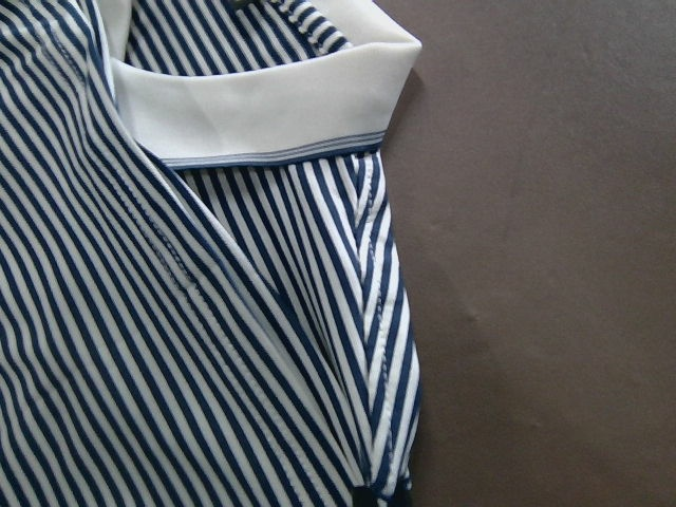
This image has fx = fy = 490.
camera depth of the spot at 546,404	16.5 centimetres
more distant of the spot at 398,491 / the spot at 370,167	the spot at 370,167
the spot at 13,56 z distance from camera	20.5 centimetres
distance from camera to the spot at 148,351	17.4 centimetres
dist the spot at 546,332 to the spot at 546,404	2.4 centimetres
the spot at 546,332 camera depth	16.9 centimetres
